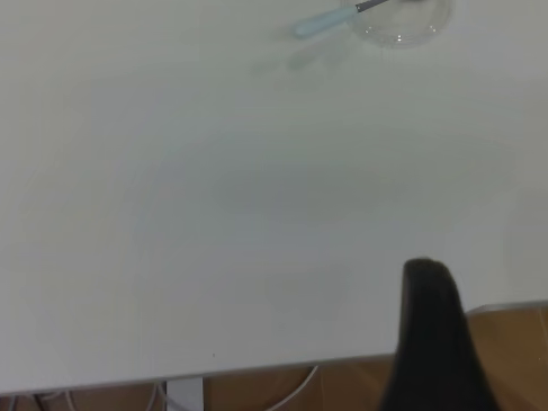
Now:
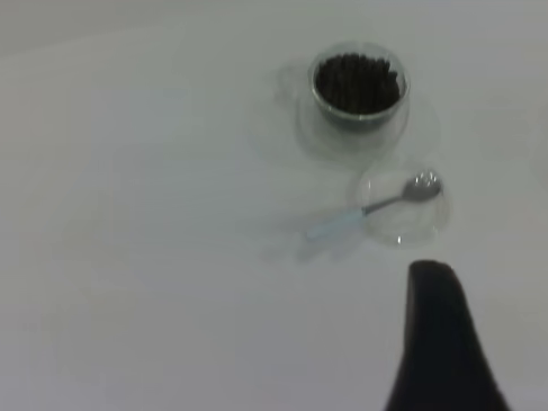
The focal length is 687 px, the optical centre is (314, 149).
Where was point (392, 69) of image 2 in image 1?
out of view
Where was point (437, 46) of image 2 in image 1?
out of view
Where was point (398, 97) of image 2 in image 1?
out of view
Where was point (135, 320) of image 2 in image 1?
[121, 136]
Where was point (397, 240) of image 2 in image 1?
[396, 40]
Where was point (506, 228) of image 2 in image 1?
[514, 18]
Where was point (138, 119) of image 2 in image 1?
out of view
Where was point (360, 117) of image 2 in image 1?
out of view
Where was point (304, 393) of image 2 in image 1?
[305, 195]
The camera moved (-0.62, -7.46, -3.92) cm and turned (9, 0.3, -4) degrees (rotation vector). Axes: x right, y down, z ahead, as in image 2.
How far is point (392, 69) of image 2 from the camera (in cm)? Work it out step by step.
Match in image 1: out of view, so can't triangulate
Estimated depth ≈ 60.1 cm
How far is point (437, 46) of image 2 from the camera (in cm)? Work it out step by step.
Match in image 1: out of view, so can't triangulate
Estimated depth ≈ 72.2 cm
